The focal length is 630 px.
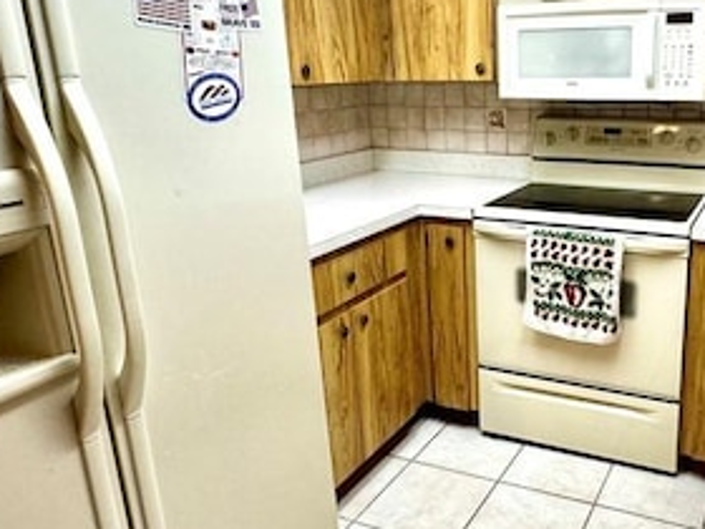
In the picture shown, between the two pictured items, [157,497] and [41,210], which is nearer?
[41,210]

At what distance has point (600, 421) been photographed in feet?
6.77

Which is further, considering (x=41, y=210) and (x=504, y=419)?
(x=504, y=419)

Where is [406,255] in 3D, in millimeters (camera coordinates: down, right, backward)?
(-35, 219, -2269)

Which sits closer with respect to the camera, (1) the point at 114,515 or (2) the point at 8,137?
(2) the point at 8,137

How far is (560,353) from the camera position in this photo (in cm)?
208

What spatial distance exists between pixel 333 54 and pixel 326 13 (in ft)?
0.44

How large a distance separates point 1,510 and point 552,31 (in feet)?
6.03

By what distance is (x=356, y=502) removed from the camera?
7.06 feet

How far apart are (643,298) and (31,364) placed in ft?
5.10

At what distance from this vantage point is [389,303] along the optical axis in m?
2.21

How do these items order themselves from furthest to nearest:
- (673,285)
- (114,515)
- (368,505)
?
1. (368,505)
2. (673,285)
3. (114,515)

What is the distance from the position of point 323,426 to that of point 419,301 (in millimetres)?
798

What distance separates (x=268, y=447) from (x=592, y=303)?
3.41 feet

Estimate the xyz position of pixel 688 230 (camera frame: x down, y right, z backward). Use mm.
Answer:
(-100, 1014, -1713)

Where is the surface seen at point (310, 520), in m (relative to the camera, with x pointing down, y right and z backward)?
(0.61, -0.07, -1.66)

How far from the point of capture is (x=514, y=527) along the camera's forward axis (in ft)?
6.24

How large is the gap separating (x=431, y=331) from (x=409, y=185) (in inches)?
24.4

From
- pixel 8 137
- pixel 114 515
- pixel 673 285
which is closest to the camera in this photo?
pixel 8 137

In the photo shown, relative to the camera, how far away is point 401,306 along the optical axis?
2.27m

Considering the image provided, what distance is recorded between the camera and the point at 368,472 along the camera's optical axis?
90.1 inches

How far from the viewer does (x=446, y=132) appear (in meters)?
2.76

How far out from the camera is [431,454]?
2333 millimetres
